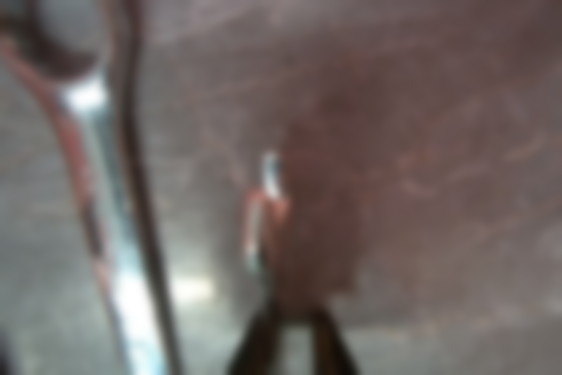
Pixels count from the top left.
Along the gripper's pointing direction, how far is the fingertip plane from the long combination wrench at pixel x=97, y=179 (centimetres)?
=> Roughly 1.0cm.
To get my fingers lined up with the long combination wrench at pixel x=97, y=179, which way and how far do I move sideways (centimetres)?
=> Left: 6.1cm.
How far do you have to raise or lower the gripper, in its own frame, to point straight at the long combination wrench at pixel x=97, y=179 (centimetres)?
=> Up: 5.2cm.
